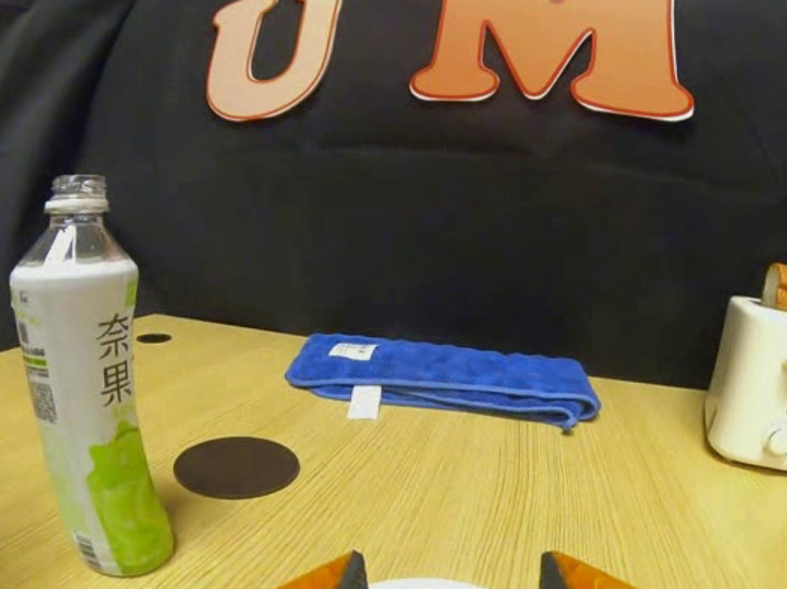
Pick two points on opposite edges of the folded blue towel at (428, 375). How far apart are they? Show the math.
Real size ≈ 36.3 cm
Edge pixels: (295, 357), (597, 398)
Size in pixels = √((597 - 295)² + (398 - 357)²) = 305 px
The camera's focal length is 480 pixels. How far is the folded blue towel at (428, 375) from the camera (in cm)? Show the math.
Distance = focal length × real size / size in pixels = 480 × 36.3 / 305 = 57.1 cm
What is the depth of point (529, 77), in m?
0.55
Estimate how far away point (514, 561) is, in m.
0.26
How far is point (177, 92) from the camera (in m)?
0.69
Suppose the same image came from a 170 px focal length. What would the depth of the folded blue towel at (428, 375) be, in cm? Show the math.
Distance = focal length × real size / size in pixels = 170 × 36.3 / 305 = 20.2 cm
